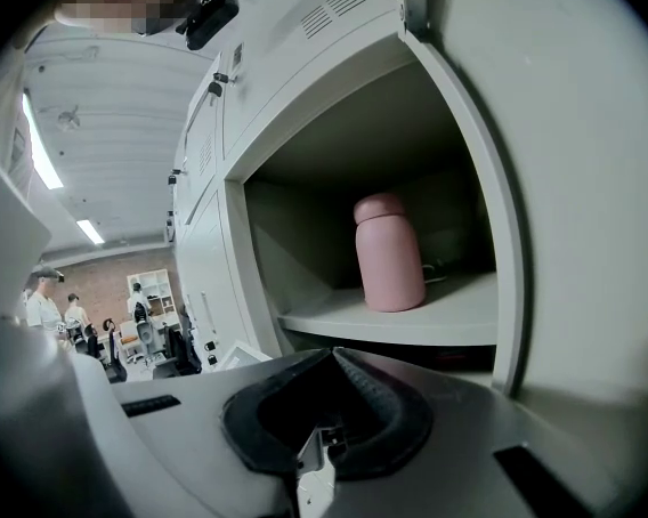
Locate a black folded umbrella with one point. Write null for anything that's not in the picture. null
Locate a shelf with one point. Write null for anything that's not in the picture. x=422, y=317
